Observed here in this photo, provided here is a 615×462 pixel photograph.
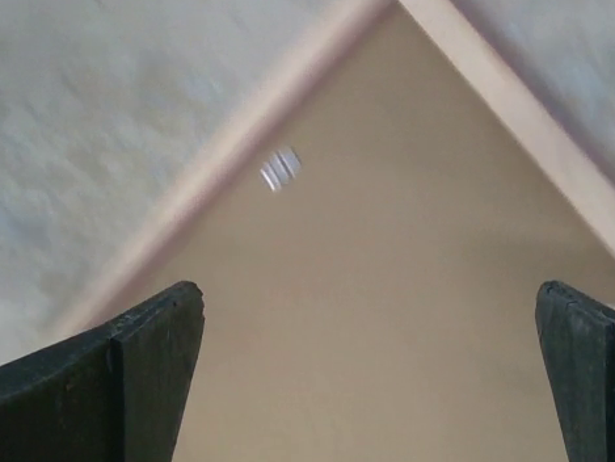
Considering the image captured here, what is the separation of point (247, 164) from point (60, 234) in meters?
0.152

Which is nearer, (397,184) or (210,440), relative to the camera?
(397,184)

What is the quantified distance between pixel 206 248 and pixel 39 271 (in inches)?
5.61

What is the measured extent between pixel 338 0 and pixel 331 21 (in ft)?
0.033

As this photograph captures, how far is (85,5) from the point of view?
35.4 centimetres

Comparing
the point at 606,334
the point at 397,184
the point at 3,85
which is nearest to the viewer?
the point at 606,334

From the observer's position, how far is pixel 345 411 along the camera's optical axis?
0.281 metres

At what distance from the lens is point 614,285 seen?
0.697 ft

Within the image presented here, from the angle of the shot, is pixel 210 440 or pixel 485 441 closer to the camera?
pixel 485 441

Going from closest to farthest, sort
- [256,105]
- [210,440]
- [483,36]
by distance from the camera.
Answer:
1. [483,36]
2. [256,105]
3. [210,440]

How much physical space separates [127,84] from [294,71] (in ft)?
0.370

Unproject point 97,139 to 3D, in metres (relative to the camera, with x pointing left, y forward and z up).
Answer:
(0.124, 0.357, 0.055)

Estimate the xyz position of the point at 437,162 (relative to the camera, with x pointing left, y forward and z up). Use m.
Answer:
(-0.058, 0.247, 0.030)

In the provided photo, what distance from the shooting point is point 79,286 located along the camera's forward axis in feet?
1.232

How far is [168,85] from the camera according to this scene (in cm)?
32.5

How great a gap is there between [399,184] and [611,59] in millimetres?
101

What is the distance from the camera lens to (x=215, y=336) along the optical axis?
32.0 cm

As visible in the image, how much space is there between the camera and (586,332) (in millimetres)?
109

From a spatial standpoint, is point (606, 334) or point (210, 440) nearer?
point (606, 334)

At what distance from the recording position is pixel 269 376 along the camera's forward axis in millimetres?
303

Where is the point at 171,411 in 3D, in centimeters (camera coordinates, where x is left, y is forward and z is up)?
(3.0, 13.0, -4.0)

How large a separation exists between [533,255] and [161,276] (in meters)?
0.208

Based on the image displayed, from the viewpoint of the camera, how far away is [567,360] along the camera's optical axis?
12.1 centimetres
